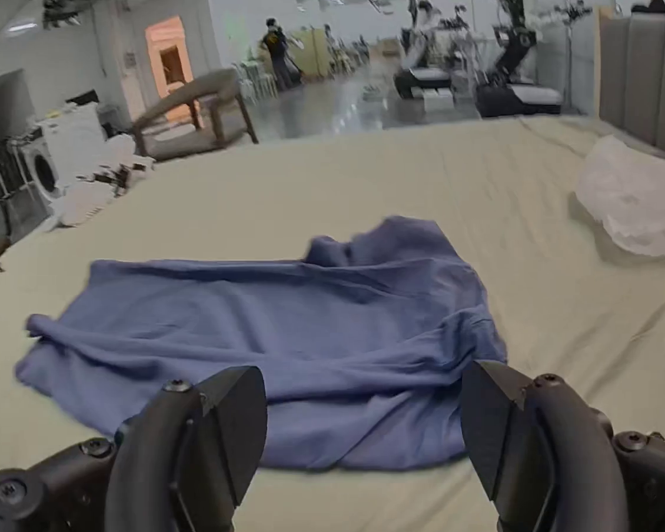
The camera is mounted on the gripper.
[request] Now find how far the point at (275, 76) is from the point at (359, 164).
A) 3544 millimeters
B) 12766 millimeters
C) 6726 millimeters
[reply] C
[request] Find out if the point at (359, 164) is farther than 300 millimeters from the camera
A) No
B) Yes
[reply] B
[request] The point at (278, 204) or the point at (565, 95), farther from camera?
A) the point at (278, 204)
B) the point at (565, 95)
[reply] B
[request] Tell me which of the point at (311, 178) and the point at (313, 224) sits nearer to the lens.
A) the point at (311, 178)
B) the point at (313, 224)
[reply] B
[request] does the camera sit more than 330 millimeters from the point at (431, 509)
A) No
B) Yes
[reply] A
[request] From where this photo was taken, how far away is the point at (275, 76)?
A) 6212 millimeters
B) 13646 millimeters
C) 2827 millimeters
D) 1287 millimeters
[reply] A
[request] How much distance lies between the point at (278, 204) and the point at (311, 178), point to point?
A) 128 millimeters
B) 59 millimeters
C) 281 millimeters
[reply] A
